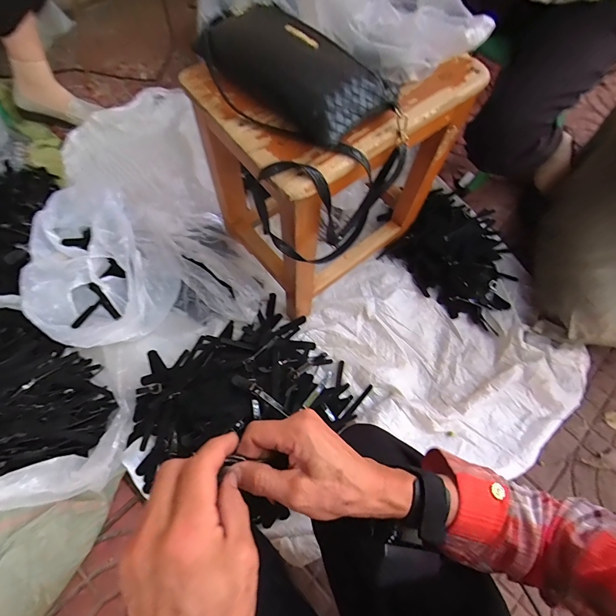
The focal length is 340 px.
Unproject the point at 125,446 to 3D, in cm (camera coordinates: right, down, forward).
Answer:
(-29.1, 22.0, 54.3)

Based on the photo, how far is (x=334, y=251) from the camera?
0.47 m

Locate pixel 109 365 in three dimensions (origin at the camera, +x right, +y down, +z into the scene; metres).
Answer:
(-0.359, 0.104, 0.618)

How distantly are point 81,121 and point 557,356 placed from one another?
1.23 m

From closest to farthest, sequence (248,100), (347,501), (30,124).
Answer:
1. (347,501)
2. (248,100)
3. (30,124)

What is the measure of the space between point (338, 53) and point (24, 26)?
0.82m

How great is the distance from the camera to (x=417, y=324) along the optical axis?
2.327 ft

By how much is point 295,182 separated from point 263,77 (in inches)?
5.29

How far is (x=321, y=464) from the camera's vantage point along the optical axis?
0.24 metres

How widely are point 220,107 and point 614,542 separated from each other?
53.7 cm

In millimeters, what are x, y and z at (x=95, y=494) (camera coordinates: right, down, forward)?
(-318, 279, 511)

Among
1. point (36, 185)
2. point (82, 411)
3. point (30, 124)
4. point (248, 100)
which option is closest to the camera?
point (248, 100)

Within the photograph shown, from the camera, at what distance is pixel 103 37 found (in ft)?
3.42

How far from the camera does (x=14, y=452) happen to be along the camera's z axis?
19.82 inches

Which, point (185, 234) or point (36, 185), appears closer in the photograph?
point (185, 234)

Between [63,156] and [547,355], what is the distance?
118.0 centimetres

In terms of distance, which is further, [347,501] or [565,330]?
[565,330]

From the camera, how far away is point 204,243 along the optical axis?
635mm

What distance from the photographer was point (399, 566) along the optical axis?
25.9 cm

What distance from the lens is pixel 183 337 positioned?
0.68 metres

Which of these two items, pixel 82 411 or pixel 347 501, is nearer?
pixel 347 501

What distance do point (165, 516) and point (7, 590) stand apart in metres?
0.51

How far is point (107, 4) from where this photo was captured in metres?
1.06
